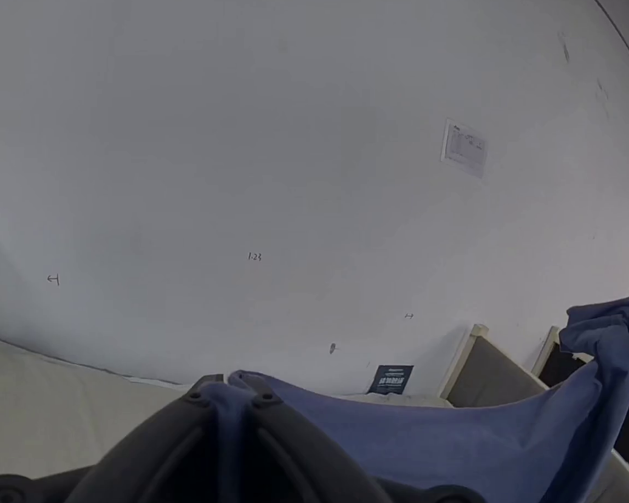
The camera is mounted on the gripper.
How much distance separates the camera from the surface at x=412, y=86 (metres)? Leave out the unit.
0.918
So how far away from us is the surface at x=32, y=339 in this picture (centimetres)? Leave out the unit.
74.2
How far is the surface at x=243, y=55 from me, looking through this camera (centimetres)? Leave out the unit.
75.3
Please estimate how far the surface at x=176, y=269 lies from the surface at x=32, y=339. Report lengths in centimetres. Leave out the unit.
63.5
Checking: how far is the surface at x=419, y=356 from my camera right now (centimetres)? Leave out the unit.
120.5
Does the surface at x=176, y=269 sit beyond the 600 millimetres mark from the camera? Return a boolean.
true
